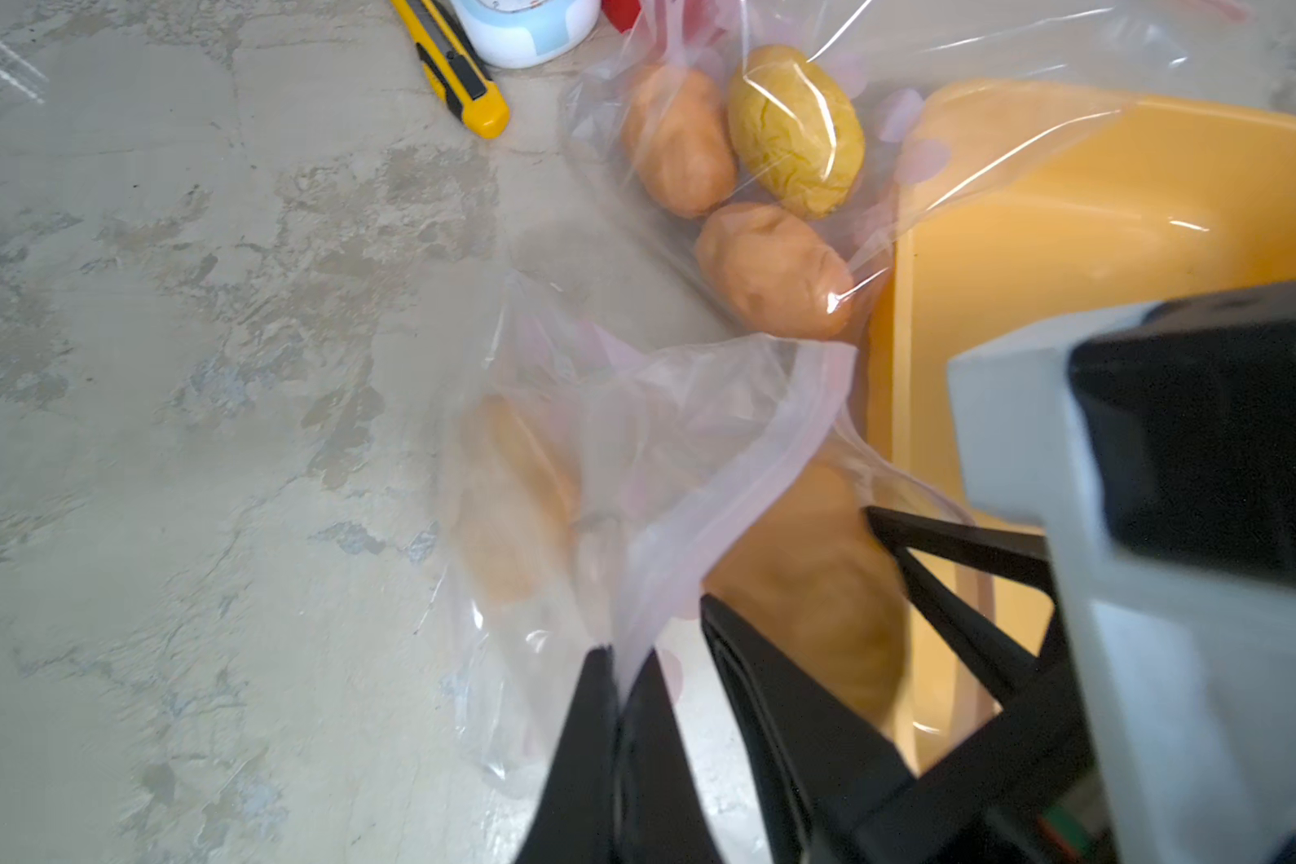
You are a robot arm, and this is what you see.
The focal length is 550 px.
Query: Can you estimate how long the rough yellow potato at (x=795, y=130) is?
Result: 0.081 m.
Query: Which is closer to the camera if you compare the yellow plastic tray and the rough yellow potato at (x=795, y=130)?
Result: The rough yellow potato.
